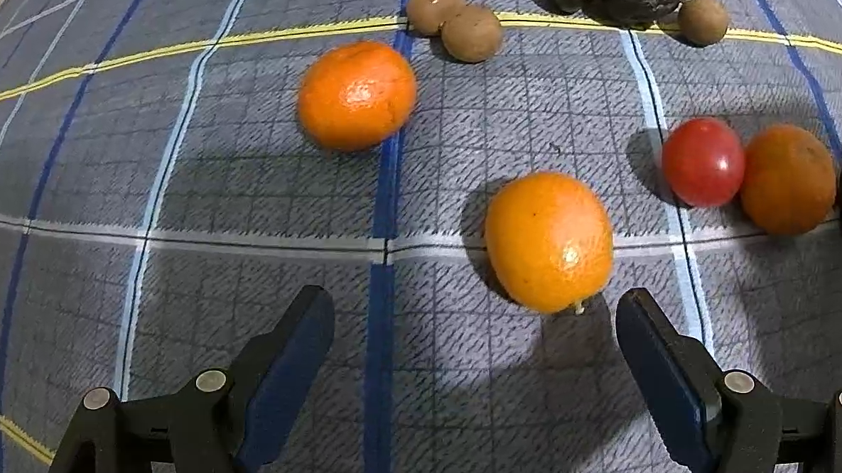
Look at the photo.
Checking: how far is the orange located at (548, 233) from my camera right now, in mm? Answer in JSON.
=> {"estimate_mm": 111}
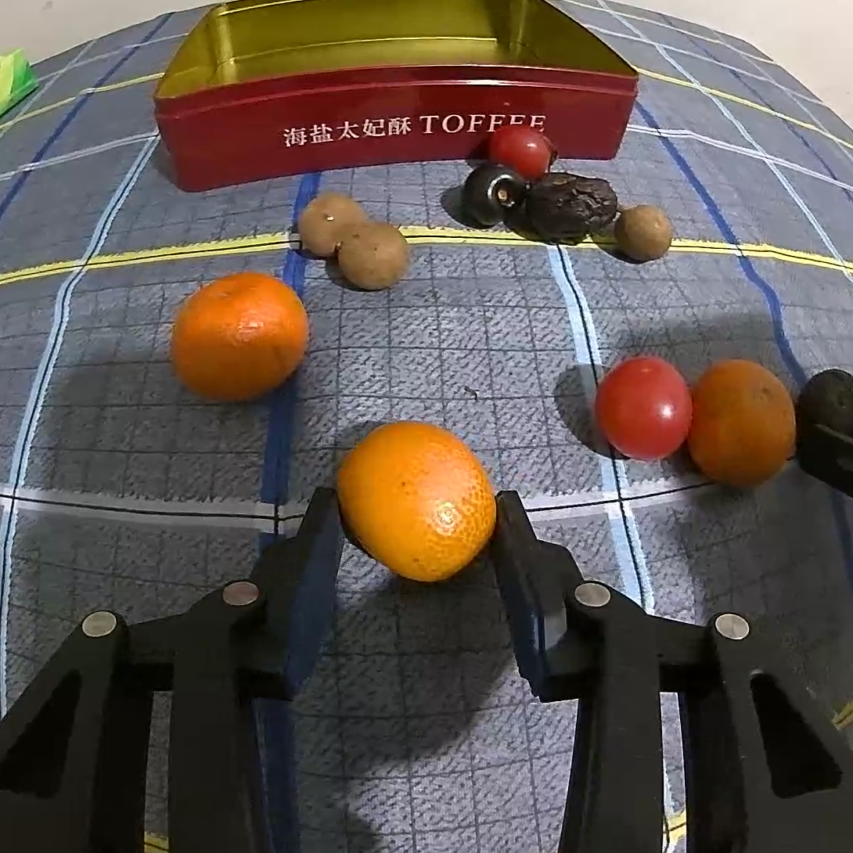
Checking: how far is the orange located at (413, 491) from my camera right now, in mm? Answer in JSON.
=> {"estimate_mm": 105}
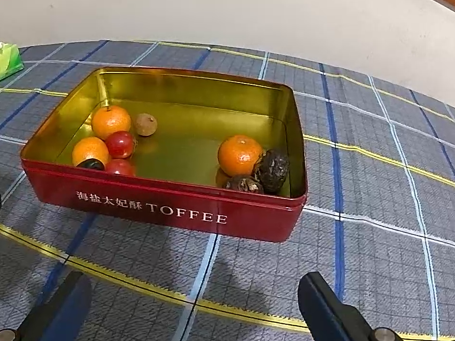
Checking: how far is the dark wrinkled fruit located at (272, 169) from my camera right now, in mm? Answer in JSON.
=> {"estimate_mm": 238}
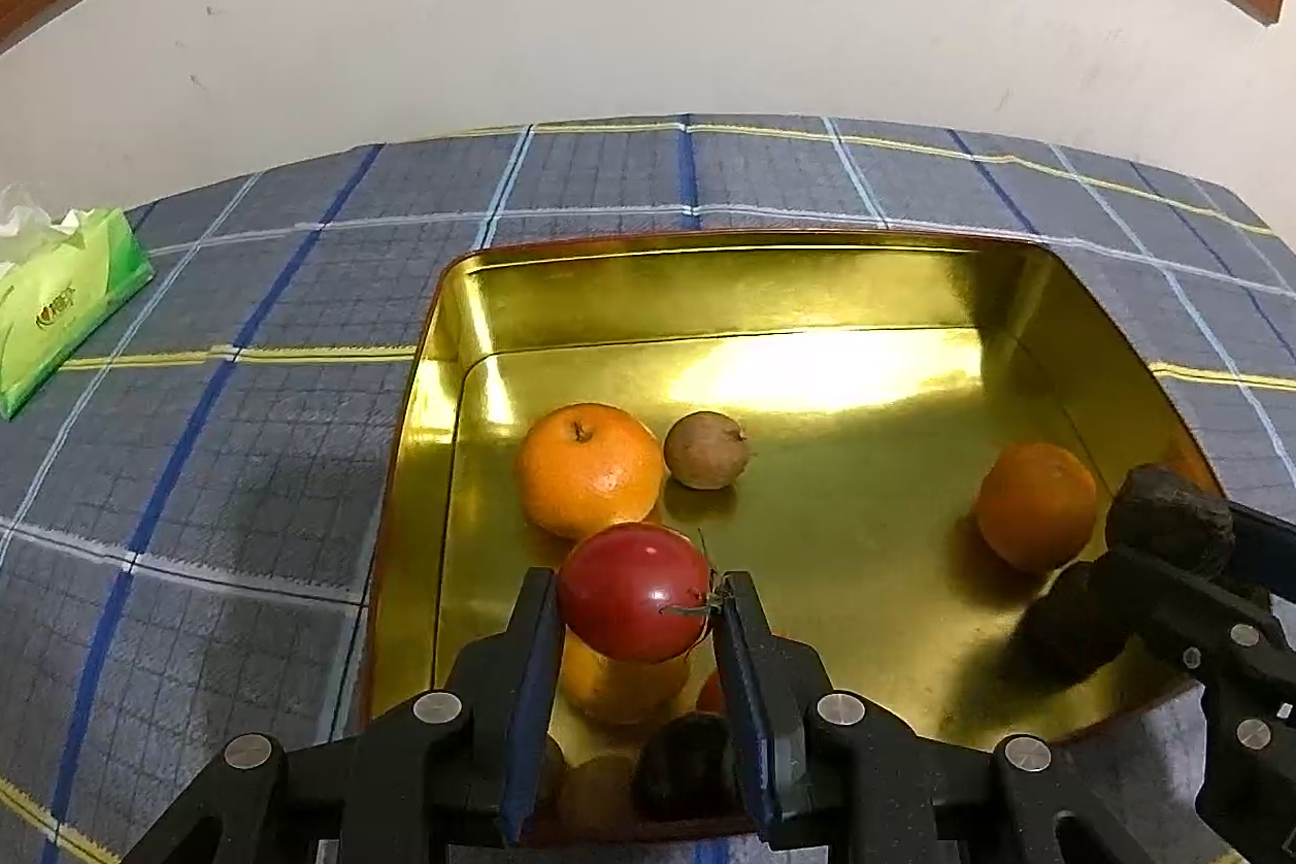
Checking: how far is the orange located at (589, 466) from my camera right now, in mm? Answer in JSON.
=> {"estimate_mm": 171}
